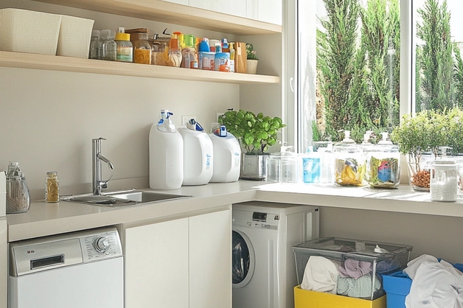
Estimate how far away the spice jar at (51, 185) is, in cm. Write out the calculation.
Endpoints: (52, 171), (52, 203)
Physical span ≈ 15.0 cm
Span in pixels = 203 - 171 = 32 px
Focal length ≈ 630 px
Depth = focal length * physical span / span in pixels = 630 * 15.0 / 32 = 295.3 cm
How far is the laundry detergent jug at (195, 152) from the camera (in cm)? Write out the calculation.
Endpoints: (193, 118), (199, 185)
Physical span ≈ 39.5 cm
Span in pixels = sqrt((199 - 193)^2 + (185 - 118)^2) = 67 px
Depth = focal length * physical span / span in pixels = 630 * 39.5 / 67 = 371.4 cm
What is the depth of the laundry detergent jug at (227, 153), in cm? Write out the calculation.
Endpoints: (223, 125), (225, 182)
Physical span ≈ 35.6 cm
Span in pixels = sqrt((225 - 223)^2 + (182 - 125)^2) = 57 px
Depth = focal length * physical span / span in pixels = 630 * 35.6 / 57 = 393.5 cm
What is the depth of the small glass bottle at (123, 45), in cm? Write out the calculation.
Endpoints: (123, 28), (124, 61)
Physical span ≈ 17.6 cm
Span in pixels = sqrt((124 - 123)^2 + (61 - 28)^2) = 33 px
Depth = focal length * physical span / span in pixels = 630 * 17.6 / 33 = 336.0 cm
